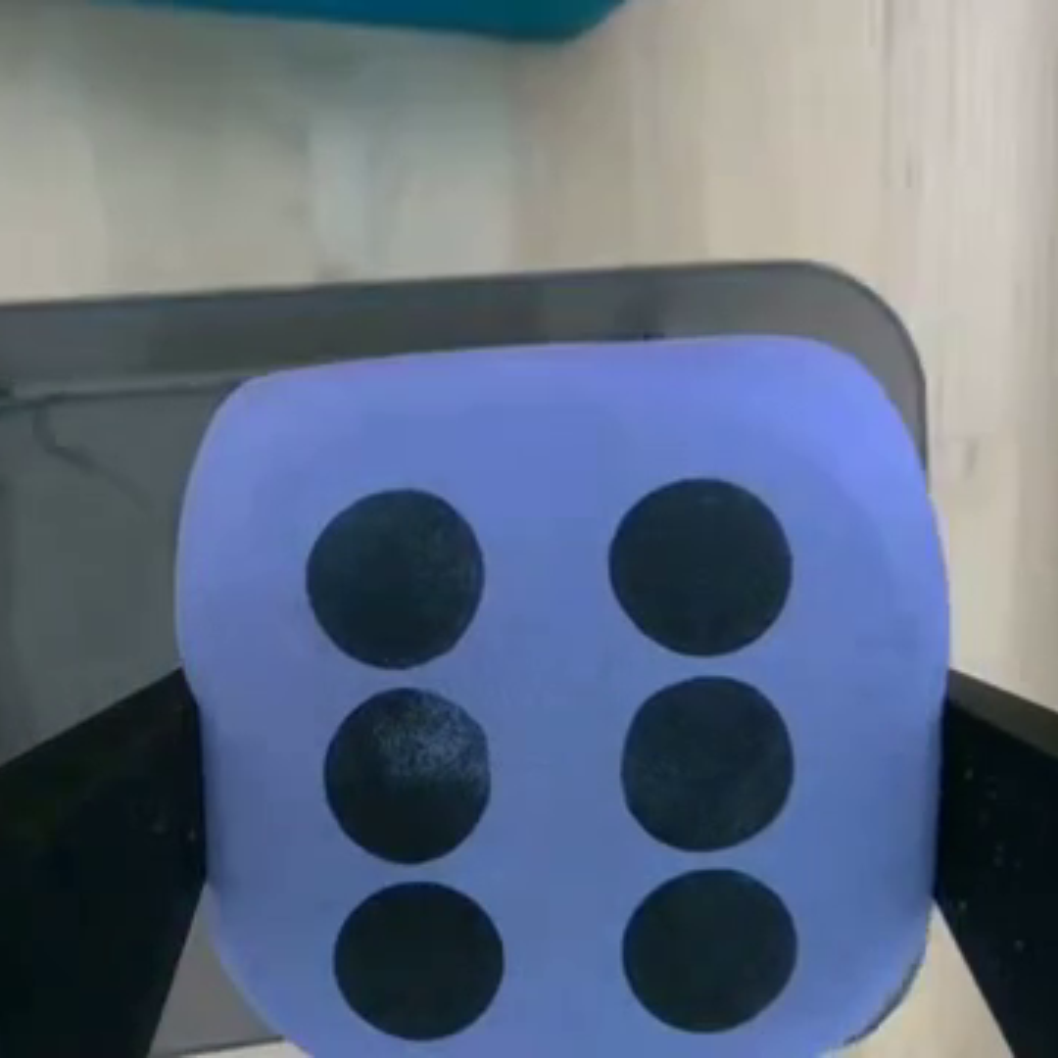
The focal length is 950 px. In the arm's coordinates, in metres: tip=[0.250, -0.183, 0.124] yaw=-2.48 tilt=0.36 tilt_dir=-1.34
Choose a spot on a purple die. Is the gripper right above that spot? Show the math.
Purple die: at (562, 706)
Going straight down, the gripper lands at: (551, 695)
Offset right in the image ~ -0.004 m
Offset up in the image ~ 0.003 m
Image right, in the arm's axes = (cos(yaw), sin(yaw)) = (cos(-2.48), sin(-2.48)) = (-0.789, -0.614)
Image up, in the arm's axes = (-sin(yaw), cos(yaw)) = (0.614, -0.789)
Move = offset right * image right + offset up * image up = -0.004 * (-0.789, -0.614) + 0.003 * (0.614, -0.789) = (0.005, 0.000) m
New position = tip + move = (0.250, -0.183) + (0.005, 0.000) = (0.255, -0.183) m
Length of the move = sqrt(0.005**2 + 0.000**2) = 0.005 m
Lined up (within 0.02 m)? 0.005 < 0.02, so yes
